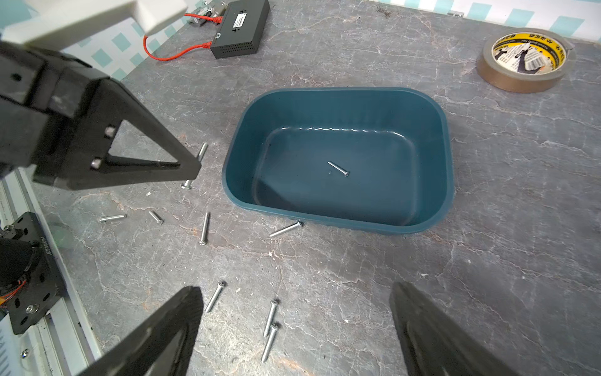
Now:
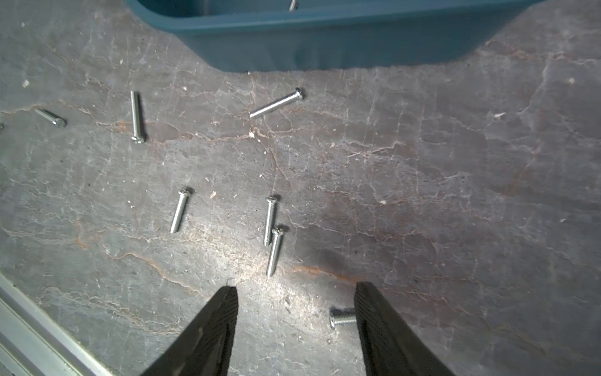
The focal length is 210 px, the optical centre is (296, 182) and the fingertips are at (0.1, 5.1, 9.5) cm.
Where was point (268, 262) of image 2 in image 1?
[264, 350]
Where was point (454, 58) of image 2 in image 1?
[396, 234]
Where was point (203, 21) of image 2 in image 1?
[256, 207]
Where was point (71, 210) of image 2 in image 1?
[147, 280]
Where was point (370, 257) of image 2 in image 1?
[334, 363]
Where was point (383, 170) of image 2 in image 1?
[349, 297]
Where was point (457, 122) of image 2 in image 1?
[397, 274]
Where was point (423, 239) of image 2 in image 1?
[372, 357]
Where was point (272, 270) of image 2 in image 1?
[265, 357]
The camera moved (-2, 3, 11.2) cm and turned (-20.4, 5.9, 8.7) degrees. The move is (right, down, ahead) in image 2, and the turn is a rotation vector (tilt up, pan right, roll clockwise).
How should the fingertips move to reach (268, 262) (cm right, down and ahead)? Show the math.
Match in image 1: (264, 350)
Lens distortion: small
Corrected for the turn = (264, 350) rotated by (20.4, -5.9, -8.7) degrees = (266, 256)
Disparity in y = 256 - 262 = -6 px, too small to triangulate
Depth ~ 15.9 cm
Right of the camera ~ -2.1 cm
Down from the camera ~ 5.6 cm
Offset = (right, down, depth) - fingertips = (-2.1, 5.6, 15.9) - (0.1, 5.1, 9.5) = (-2.2, 0.5, 6.4) cm
Between the fingers? no
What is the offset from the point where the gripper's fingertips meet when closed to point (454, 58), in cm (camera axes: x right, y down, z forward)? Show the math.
Match in image 1: (396, 234)
Lens distortion: small, but non-square pixels can throw off triangulation
Depth ~ 14.2 cm
Right of the camera ~ 10.7 cm
Down from the camera ~ -7.8 cm
Offset = (right, down, depth) - fingertips = (10.7, -7.8, 14.2) - (0.1, 5.1, 9.5) = (10.6, -12.9, 4.7) cm
Between the fingers? no
